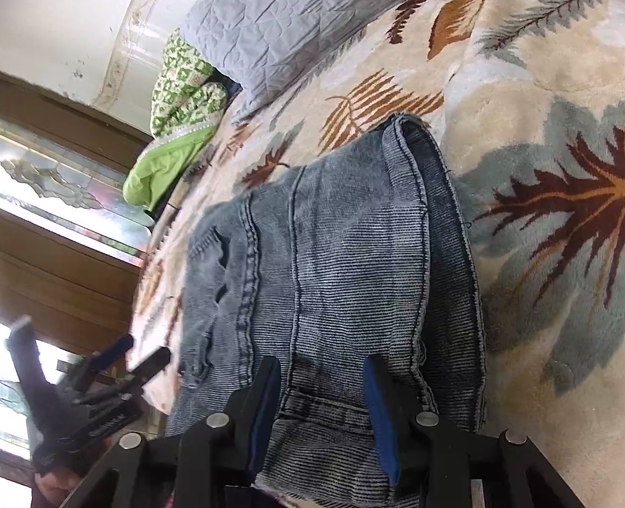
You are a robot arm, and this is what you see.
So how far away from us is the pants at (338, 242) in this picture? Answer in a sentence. That's 12.5 cm.
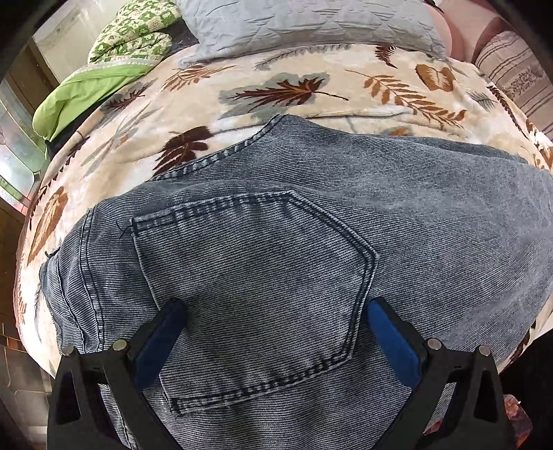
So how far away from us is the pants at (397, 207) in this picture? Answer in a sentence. That's 11.3 cm.
